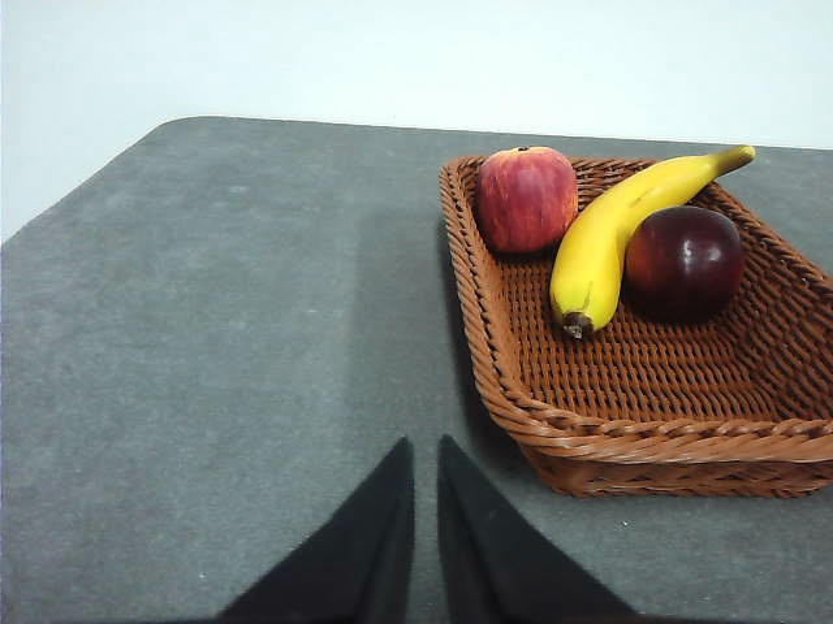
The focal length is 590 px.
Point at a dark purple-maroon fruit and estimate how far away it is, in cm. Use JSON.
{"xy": [683, 256], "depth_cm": 32.0}
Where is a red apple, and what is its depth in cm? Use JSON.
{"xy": [527, 189], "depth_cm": 36.4}
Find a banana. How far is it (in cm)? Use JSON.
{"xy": [586, 282], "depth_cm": 31.8}
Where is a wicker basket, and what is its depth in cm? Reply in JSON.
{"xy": [643, 408], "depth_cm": 28.8}
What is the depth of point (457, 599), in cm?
9.7
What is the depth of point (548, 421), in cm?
21.3
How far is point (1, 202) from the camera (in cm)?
71.1
